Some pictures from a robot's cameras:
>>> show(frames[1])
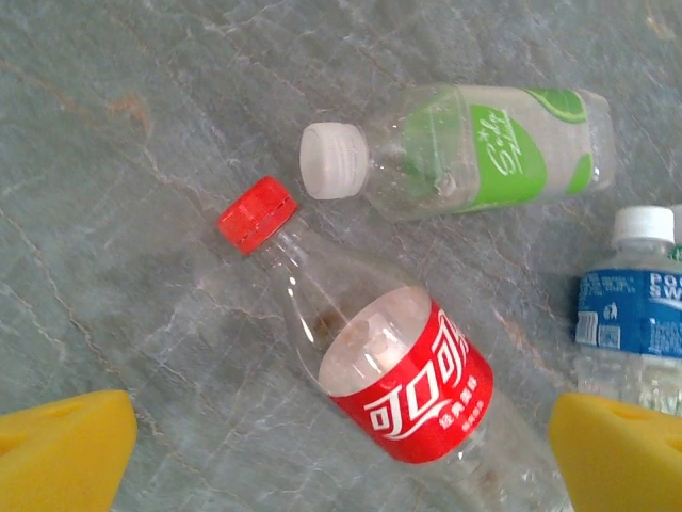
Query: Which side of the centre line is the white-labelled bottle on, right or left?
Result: right
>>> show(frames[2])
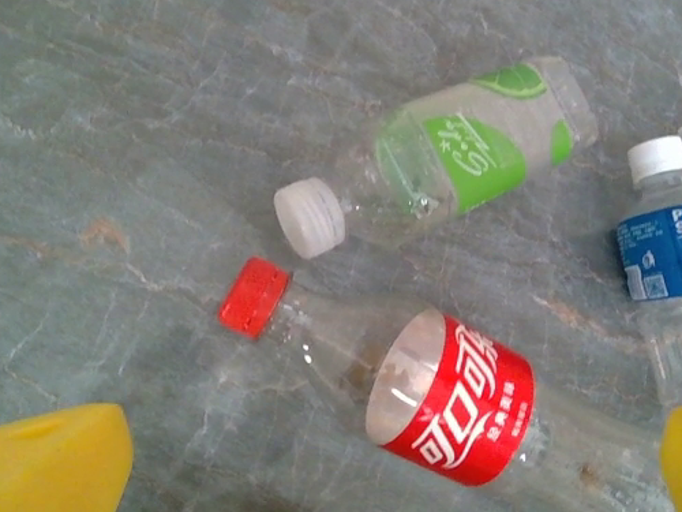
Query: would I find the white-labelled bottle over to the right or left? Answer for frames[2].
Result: right
